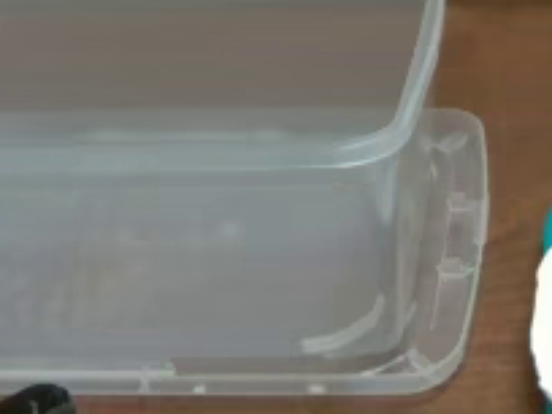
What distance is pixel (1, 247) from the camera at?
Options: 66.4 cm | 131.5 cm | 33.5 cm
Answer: 33.5 cm
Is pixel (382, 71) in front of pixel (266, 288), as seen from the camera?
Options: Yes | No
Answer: No
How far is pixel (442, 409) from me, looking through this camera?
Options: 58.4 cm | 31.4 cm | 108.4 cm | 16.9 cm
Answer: 31.4 cm
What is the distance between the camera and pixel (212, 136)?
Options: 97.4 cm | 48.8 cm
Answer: 48.8 cm
